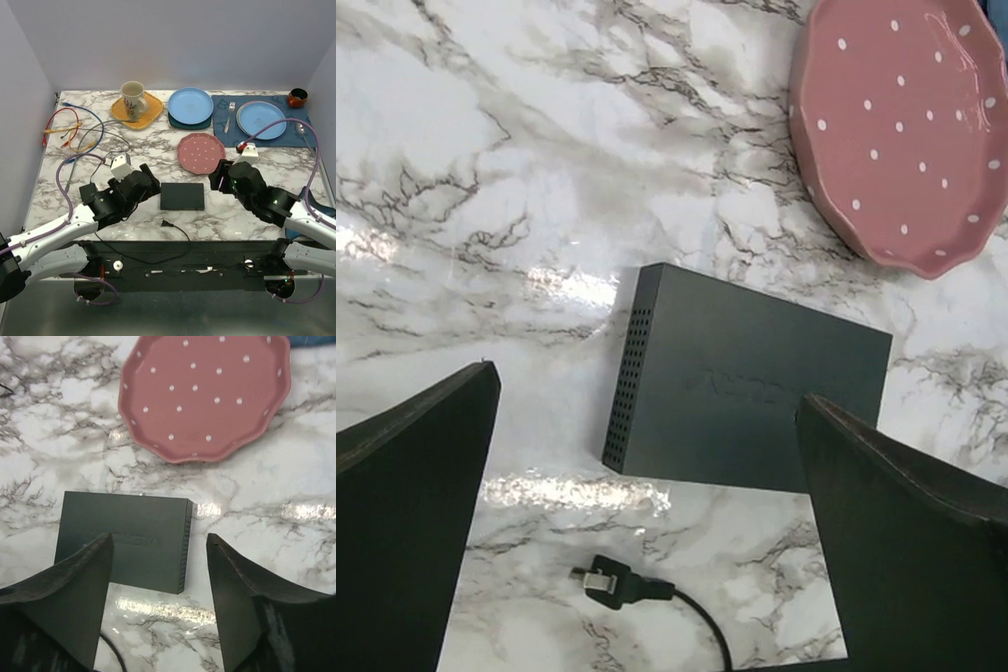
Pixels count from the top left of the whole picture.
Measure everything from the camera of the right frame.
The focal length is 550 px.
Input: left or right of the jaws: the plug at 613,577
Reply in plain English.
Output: Measured against the claw, the plug at 613,577 lies left.
